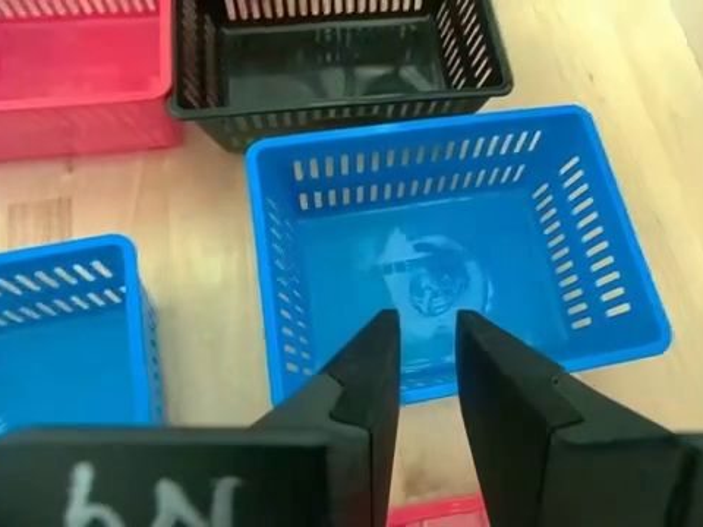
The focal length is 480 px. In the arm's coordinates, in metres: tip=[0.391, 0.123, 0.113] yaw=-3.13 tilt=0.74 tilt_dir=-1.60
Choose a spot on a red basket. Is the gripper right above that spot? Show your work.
Red basket: at (41, 72)
Spot straight below the gripper: (397, 399)
Error right in the image ~ -0.194 m
Error up in the image ~ 0.170 m
Image right, in the arm's axes = (cos(yaw), sin(yaw)) = (cos(-3.13), sin(-3.13)) = (-1.000, -0.012)
Image up, in the arm's axes = (-sin(yaw), cos(yaw)) = (0.012, -1.000)
Move = error right * image right + error up * image up = -0.194 * (-1.000, -0.012) + 0.170 * (0.012, -1.000) = (0.196, -0.168) m
Goal = tip + move = (0.391, 0.123) + (0.196, -0.168) = (0.587, -0.045) m
Length of the move = sqrt(0.196**2 + (-0.168)**2) = 0.258 m
Lined up (within 0.02 m)? 0.258 >= 0.02, so no
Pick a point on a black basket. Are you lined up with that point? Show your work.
Black basket: at (292, 66)
Spot straight below the gripper: (397, 399)
Error right in the image ~ -0.059 m
Error up in the image ~ 0.183 m
Image right, in the arm's axes = (cos(yaw), sin(yaw)) = (cos(-3.13), sin(-3.13)) = (-1.000, -0.012)
Image up, in the arm's axes = (-sin(yaw), cos(yaw)) = (0.012, -1.000)
Move = error right * image right + error up * image up = -0.059 * (-1.000, -0.012) + 0.183 * (0.012, -1.000) = (0.061, -0.182) m
Goal = tip + move = (0.391, 0.123) + (0.061, -0.182) = (0.452, -0.059) m
Length of the move = sqrt(0.061**2 + (-0.182)**2) = 0.192 m
Lined up (within 0.02 m)? 0.192 >= 0.02, so no
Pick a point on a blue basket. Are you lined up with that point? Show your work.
Blue basket: at (435, 217)
Spot straight below the gripper: (397, 399)
Error right in the image ~ 0.021 m
Error up in the image ~ 0.093 m
Image right, in the arm's axes = (cos(yaw), sin(yaw)) = (cos(-3.13), sin(-3.13)) = (-1.000, -0.012)
Image up, in the arm's axes = (-sin(yaw), cos(yaw)) = (0.012, -1.000)
Move = error right * image right + error up * image up = 0.021 * (-1.000, -0.012) + 0.093 * (0.012, -1.000) = (-0.020, -0.093) m
Goal = tip + move = (0.391, 0.123) + (-0.020, -0.093) = (0.371, 0.030) m
Length of the move = sqrt((-0.020)**2 + (-0.093)**2) = 0.095 m
Lined up (within 0.02 m)? 0.095 >= 0.02, so no
